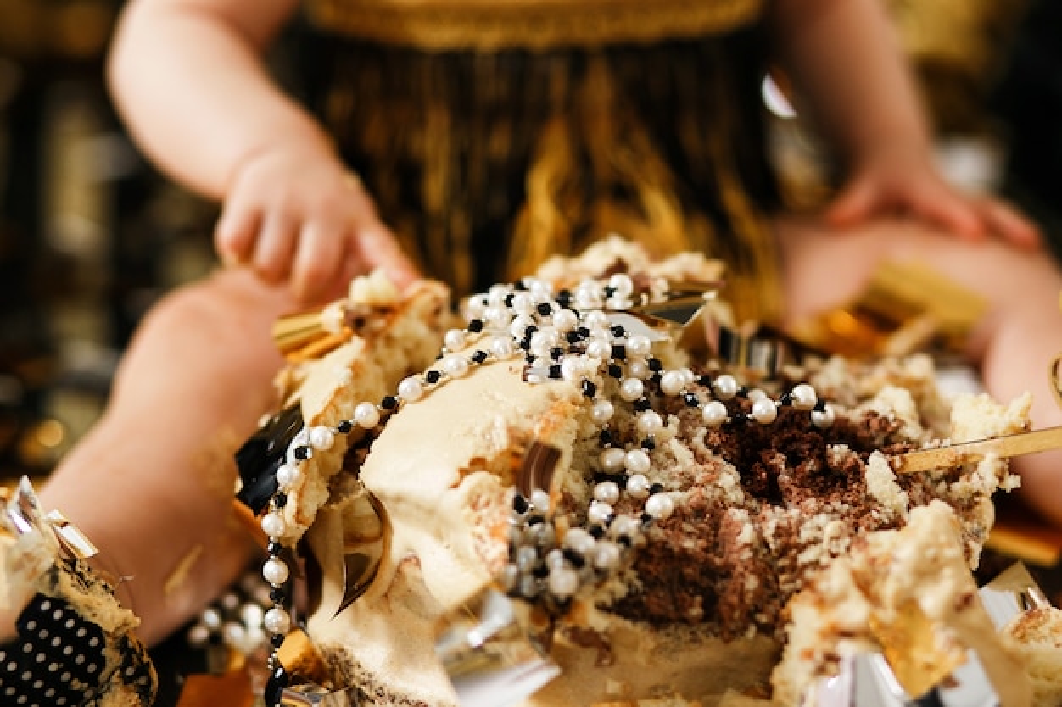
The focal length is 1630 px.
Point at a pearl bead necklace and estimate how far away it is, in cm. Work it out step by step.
Pixel: (547, 355)
Edge pixels: (262, 568), (806, 385)
Apparent size = sqrt((806 - 262)^2 + (568 - 385)^2) = 574 px
True size: about 17.2 cm
Depth = focal length * true size / apparent size = 1630 * 17.2 / 574 = 48.8 cm
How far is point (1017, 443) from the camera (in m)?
0.485
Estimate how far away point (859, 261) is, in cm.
68.9
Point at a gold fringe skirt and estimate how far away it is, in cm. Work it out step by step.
Pixel: (558, 153)
Edge pixels: (307, 99), (772, 180)
Apparent size = sqrt((772 - 307)^2 + (180 - 99)^2) = 472 px
True size: about 20.7 cm
Depth = focal length * true size / apparent size = 1630 * 20.7 / 472 = 71.5 cm
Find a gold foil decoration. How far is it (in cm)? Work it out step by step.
Pixel: (898, 316)
Edge pixels: (791, 333), (984, 300)
Apparent size = sqrt((984 - 791)^2 + (333 - 300)^2) = 196 px
True size: about 7.9 cm
Depth = focal length * true size / apparent size = 1630 * 7.9 / 196 = 65.7 cm
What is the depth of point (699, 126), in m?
0.742
